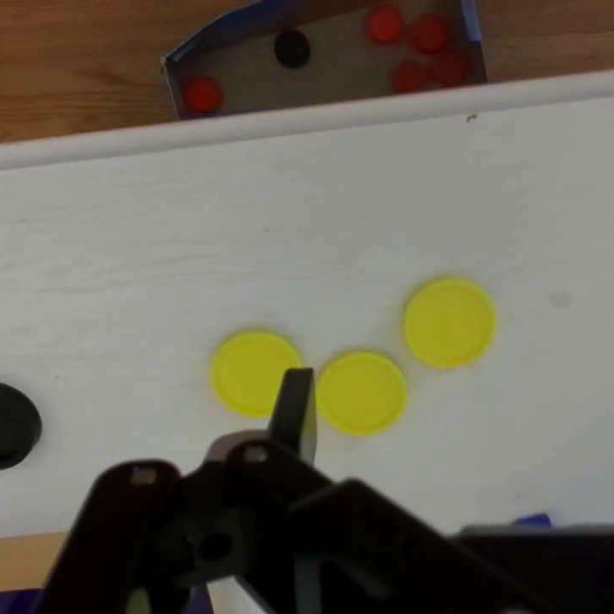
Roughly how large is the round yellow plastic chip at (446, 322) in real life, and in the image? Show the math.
Real size ≈ 3.2 cm
Edge pixels: (403, 322), (495, 322)
Size in pixels = 495 − 403 = 92 px
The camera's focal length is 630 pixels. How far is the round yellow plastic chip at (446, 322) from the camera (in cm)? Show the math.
Depth = focal length × real size / size in pixels = 630 × 3.2 / 92 = 21.9 cm
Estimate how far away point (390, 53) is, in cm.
57.9
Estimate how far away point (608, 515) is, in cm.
25.1
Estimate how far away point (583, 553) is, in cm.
9.2
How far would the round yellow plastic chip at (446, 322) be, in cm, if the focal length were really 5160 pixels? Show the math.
Depth = focal length × real size / size in pixels = 5160 × 3.2 / 92 = 179.5 cm
